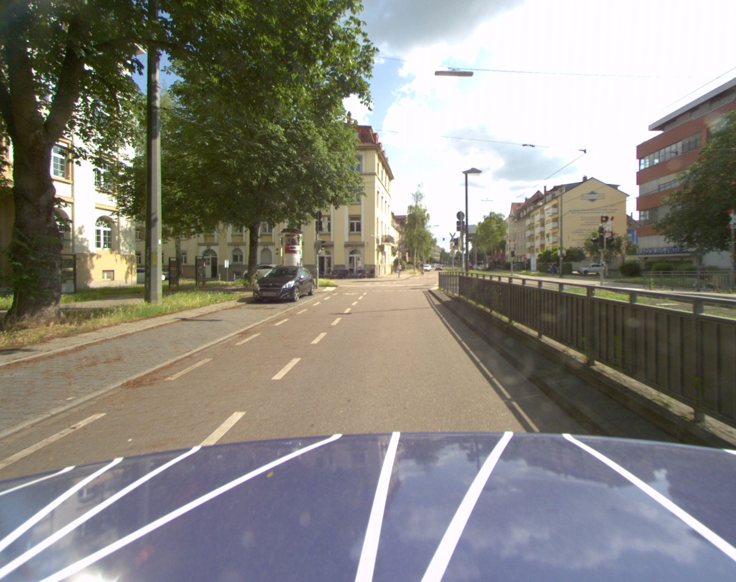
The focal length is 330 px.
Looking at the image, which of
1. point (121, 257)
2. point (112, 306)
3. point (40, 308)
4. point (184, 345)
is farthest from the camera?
point (121, 257)

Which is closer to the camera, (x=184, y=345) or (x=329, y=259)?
(x=184, y=345)

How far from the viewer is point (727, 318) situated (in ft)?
28.8

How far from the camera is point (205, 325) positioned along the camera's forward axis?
31.7 feet

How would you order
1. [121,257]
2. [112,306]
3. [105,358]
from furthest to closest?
1. [121,257]
2. [112,306]
3. [105,358]

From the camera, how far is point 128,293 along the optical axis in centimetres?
1956

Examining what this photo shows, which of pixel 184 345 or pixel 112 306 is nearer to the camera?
pixel 184 345

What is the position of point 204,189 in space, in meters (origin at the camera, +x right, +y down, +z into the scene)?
(-8.26, -5.22, 17.46)

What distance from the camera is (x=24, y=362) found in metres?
6.21

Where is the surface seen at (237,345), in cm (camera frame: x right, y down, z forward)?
(-275, 114, 753)

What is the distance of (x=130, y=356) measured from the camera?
668cm

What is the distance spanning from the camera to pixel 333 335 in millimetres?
8028

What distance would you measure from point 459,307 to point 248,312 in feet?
23.4

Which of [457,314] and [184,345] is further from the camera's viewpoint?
[457,314]

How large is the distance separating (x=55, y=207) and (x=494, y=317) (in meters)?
10.6

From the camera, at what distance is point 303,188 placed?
1650cm

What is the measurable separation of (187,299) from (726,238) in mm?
35956

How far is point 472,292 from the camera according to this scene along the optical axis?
32.2ft

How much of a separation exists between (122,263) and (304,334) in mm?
23570

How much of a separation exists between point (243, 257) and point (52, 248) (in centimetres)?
3529

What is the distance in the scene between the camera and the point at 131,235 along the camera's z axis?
26217 millimetres

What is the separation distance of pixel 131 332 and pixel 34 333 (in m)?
1.65

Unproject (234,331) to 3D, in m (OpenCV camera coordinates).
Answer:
(-3.31, 1.00, 8.84)
